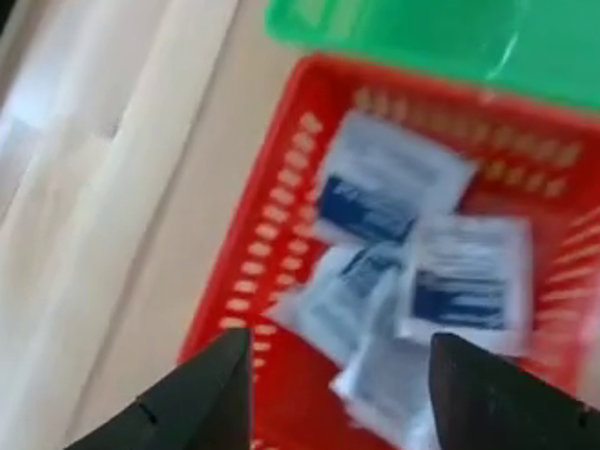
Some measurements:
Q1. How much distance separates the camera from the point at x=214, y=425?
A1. 0.074 m

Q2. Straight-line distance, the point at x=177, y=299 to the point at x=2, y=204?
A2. 0.115 m

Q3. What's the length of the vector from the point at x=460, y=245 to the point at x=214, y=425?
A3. 0.157 m

